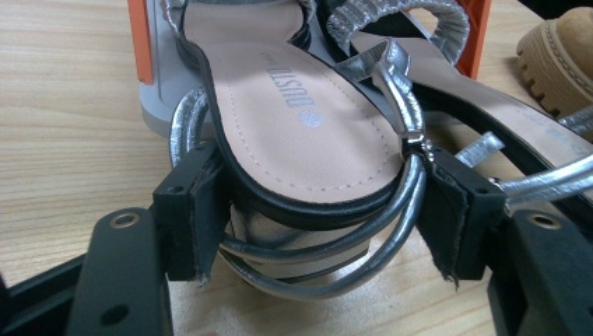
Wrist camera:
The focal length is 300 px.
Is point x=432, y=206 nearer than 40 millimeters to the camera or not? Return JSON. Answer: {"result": false}
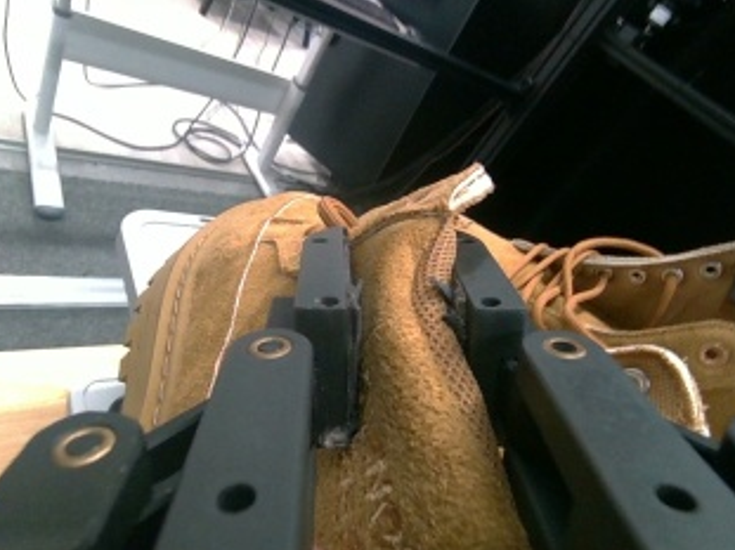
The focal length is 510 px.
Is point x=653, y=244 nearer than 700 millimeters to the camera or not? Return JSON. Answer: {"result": false}
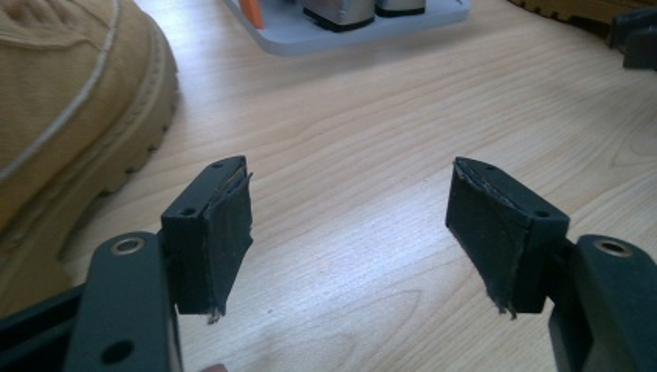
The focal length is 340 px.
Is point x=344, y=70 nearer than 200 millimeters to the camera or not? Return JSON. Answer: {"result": false}
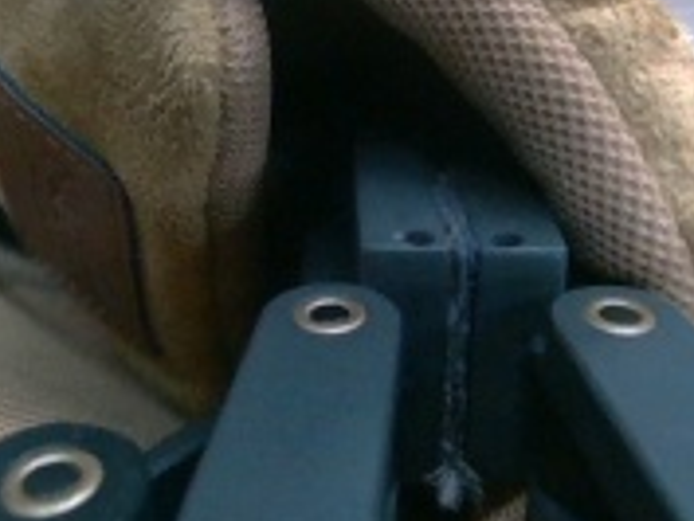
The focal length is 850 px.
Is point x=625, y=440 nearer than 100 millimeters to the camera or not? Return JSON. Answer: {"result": true}
